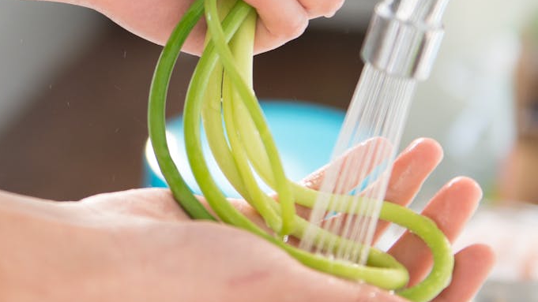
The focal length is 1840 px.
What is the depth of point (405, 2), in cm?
117.3
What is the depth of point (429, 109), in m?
2.69
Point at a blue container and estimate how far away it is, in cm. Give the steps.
Position in the image: (289, 136)
Edge pixels: (144, 168), (341, 124)
Size in the image = √((341 − 144)² + (168 − 124)²) = 202 px
True size ≈ 20.0 cm
Distance from the camera = focal length × true size ÷ size in the image = 1840 × 20.0 ÷ 202 = 182.2 cm
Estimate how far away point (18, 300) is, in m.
1.18
